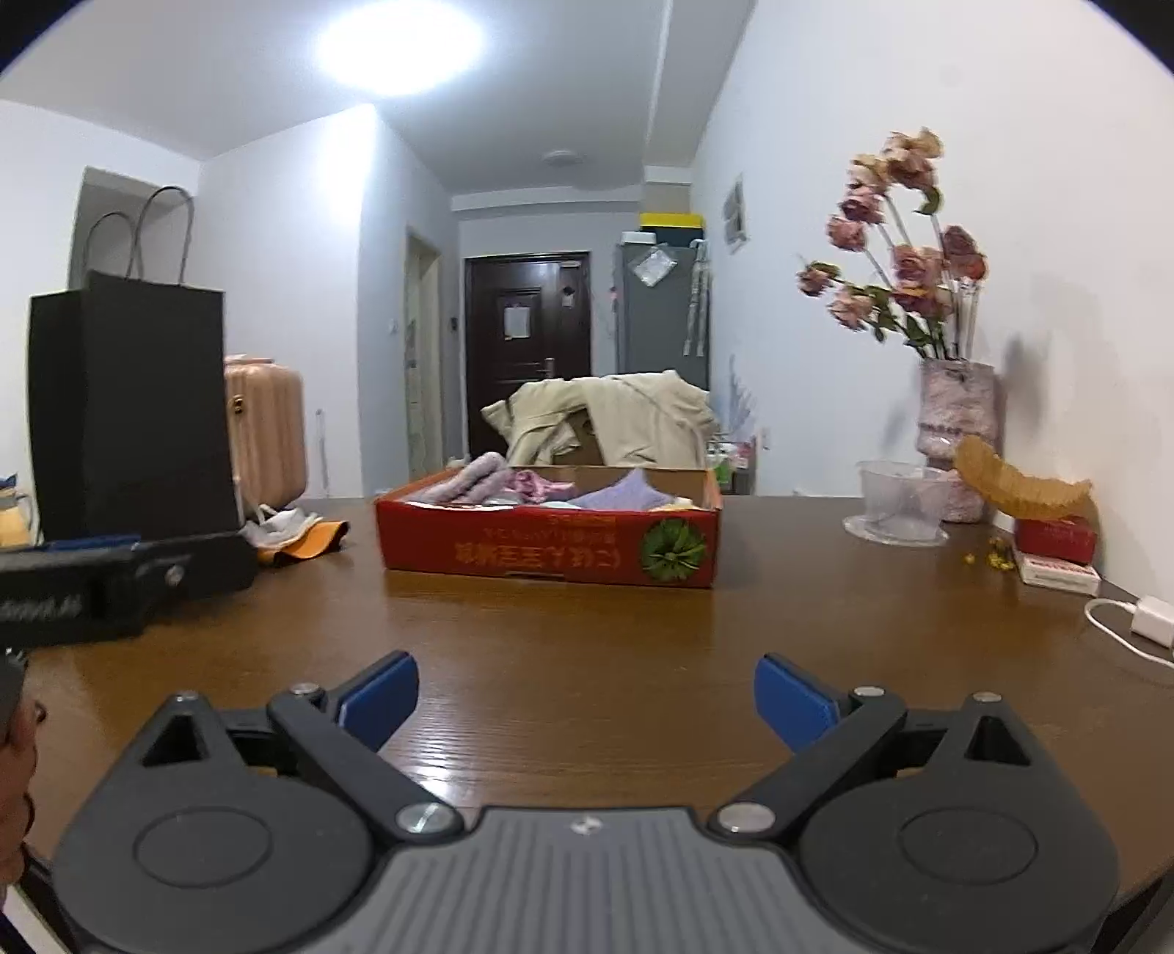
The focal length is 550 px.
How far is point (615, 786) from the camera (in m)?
0.238
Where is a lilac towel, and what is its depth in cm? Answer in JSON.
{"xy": [629, 494], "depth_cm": 56.5}
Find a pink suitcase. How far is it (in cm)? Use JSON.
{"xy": [266, 419], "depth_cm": 69.3}
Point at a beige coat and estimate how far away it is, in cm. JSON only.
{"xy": [650, 419], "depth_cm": 134.1}
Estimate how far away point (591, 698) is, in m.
0.312
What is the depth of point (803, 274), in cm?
84.1
